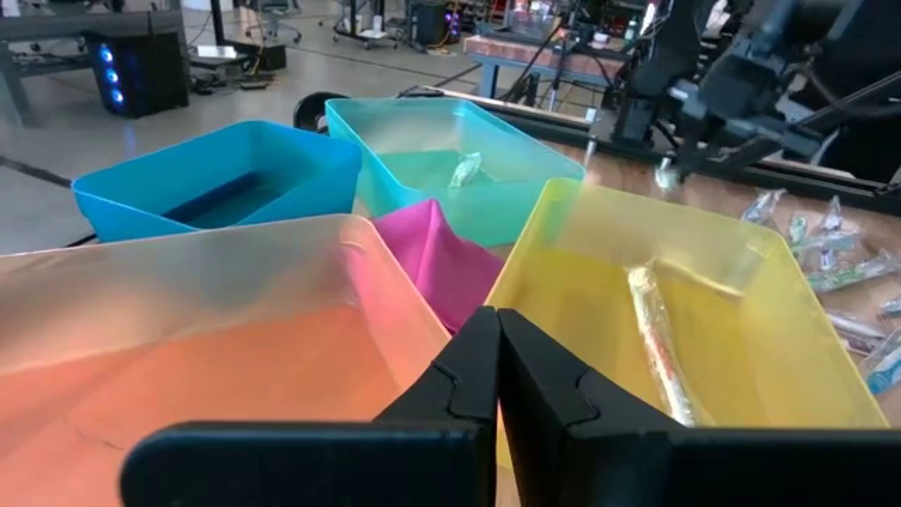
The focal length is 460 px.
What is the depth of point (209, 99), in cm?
336.5
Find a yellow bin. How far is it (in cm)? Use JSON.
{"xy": [765, 361], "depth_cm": 34.5}
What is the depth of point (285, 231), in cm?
31.4
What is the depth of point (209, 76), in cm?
358.3
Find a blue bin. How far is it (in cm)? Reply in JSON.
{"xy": [258, 173], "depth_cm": 51.8}
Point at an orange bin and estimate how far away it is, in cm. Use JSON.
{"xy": [251, 323], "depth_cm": 33.0}
